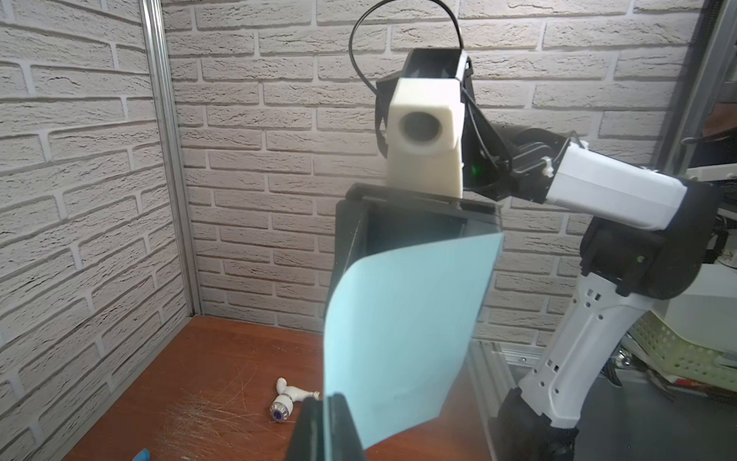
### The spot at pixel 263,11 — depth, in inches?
Close to 24.0 in.

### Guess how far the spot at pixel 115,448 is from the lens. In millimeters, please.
I'd say 499 mm.

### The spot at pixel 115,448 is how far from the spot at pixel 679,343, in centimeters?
Approximately 106.3 cm.

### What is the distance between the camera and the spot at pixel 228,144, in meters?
0.708 m or so.

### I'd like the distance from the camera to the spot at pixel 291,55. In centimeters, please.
About 63.4 cm.

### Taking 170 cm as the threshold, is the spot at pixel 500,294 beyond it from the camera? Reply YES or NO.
NO

